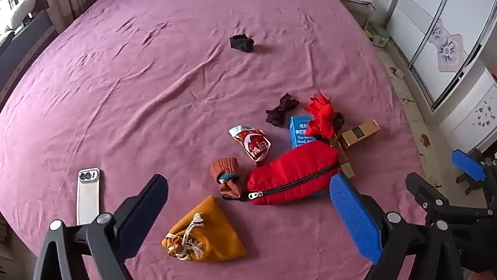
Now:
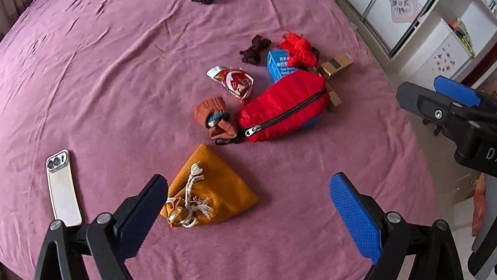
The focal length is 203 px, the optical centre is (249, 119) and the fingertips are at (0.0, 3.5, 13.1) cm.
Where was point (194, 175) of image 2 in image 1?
[195, 222]
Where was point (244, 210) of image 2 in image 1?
[231, 258]
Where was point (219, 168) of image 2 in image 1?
[219, 220]
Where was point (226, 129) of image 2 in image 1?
[233, 189]
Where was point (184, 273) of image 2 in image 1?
out of view
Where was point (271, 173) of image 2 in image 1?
[266, 233]
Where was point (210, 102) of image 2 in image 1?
[224, 162]
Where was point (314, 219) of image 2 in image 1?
out of view
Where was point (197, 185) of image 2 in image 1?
[196, 230]
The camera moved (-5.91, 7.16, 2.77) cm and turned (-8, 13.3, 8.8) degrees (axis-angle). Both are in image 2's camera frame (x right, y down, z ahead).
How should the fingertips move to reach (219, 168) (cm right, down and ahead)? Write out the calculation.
Same point in image 1: (219, 220)
Lens distortion: noticeable, but triangulation still works here
With the camera's turn undone = (219, 220) rotated by (8, -13.3, -8.8) degrees = (186, 198)
Disparity in x = 186 - 219 = -33 px
Pixels from centre = 186 - 249 = -63 px
Depth = (focal length * move right - pixels from centre * move ahead) / disparity = (203 * (-5.91) - (-63) * 2.77) / (-33) = (-1199.73 - (-174.51)) / (-33) = -1025.22 / (-33) = 31.1 cm
Right of the camera = (x - centre x) * depth / focal length = (219 - 249) * 31.1 / 203 = -4.6 cm
Down from the camera = (y - centre y) * depth / focal length = (168 - 119) * 31.1 / 203 = 7.5 cm
From the fingertips = (right, down, depth) - fingertips = (-4.6, 7.5, 31.1) - (0.0, 3.5, 13.1) = (-4.6, 4.0, 18.0) cm
Between the fingers? no
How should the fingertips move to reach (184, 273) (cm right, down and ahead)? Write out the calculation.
Same point in image 1: out of view, so can't triangulate
Depth ~ 22.9 cm
Right of the camera ~ -9.8 cm
Down from the camera ~ 23.4 cm
From the fingertips = (right, down, depth) - fingertips = (-9.8, 23.4, 22.9) - (0.0, 3.5, 13.1) = (-9.8, 19.9, 9.8) cm
Between the fingers? no
